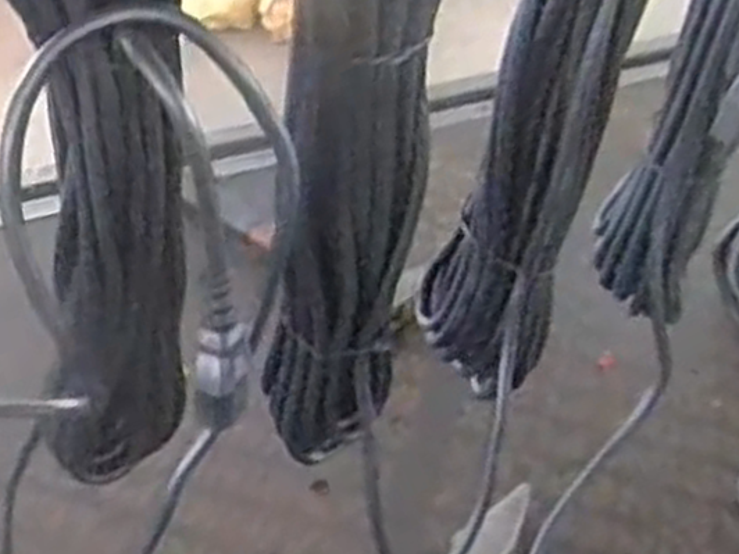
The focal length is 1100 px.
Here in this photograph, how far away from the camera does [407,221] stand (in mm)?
484

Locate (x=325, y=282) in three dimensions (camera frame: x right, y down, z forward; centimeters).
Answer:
(-2.0, 0.2, 50.0)

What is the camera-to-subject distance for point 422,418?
97.4cm

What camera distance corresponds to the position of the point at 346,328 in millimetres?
518

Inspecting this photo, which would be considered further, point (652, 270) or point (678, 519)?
point (678, 519)

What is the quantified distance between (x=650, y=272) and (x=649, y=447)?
369 mm

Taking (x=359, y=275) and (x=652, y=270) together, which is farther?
(x=652, y=270)

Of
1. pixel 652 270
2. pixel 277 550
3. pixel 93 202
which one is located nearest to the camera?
pixel 93 202

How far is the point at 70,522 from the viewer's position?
0.895m

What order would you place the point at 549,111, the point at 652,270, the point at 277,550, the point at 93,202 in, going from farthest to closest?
1. the point at 277,550
2. the point at 652,270
3. the point at 549,111
4. the point at 93,202

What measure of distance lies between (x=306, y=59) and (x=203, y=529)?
56.9cm

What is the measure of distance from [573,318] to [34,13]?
0.780 m

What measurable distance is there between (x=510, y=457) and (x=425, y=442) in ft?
0.240

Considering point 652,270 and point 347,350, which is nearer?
point 347,350

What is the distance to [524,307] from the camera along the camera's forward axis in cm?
56.0

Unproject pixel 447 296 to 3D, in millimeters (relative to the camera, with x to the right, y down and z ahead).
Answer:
(41, 10, 591)

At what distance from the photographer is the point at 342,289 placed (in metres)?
0.503

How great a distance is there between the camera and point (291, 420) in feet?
1.851

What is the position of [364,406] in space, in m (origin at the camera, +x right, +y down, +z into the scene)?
(-0.003, 0.063, 0.551)

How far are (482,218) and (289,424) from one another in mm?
142

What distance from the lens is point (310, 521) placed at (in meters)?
0.902

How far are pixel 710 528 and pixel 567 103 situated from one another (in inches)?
22.09

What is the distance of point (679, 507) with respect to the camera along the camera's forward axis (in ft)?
3.100
